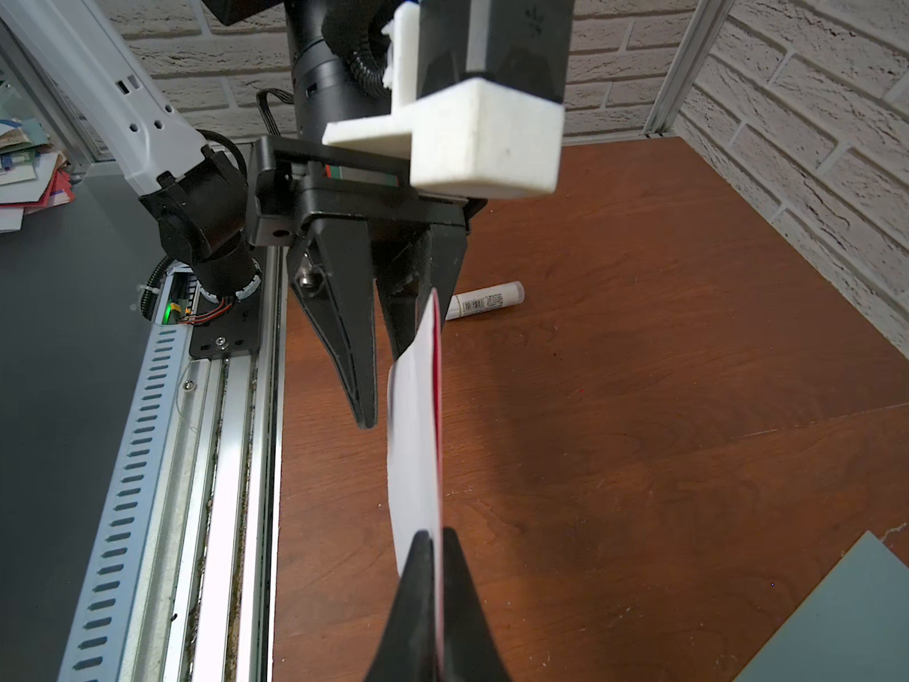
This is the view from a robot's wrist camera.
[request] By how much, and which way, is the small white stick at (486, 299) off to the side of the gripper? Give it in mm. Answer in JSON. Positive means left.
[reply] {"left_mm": -66}
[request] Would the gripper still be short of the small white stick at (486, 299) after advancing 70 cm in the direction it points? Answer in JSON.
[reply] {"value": false}
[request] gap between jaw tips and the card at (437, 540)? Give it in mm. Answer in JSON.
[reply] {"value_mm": 14}
